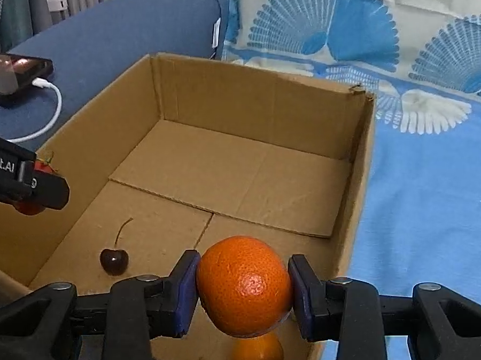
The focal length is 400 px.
Operator: If the dark cherry located at (113, 261) and the orange located at (243, 285) swapped places, would the dark cherry located at (113, 261) end up farther from the camera than it is now?
Robot: no
Operator: If the dark cherry located at (113, 261) and the orange located at (243, 285) traded places, would the dark cherry located at (113, 261) end up to the left or right of the orange located at (243, 285)?
Robot: right
Operator: Which side of the orange located at (243, 285) is the midpoint between the orange located at (243, 285) and the dark cherry located at (113, 261), left or right?
Robot: left
